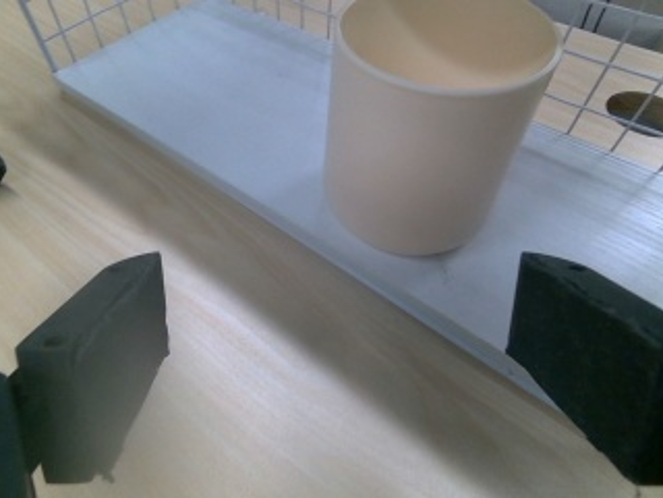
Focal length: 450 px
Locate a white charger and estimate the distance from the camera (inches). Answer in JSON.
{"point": null, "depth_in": null}
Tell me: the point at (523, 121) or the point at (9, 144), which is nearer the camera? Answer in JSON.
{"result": "point at (523, 121)"}
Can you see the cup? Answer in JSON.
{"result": true}
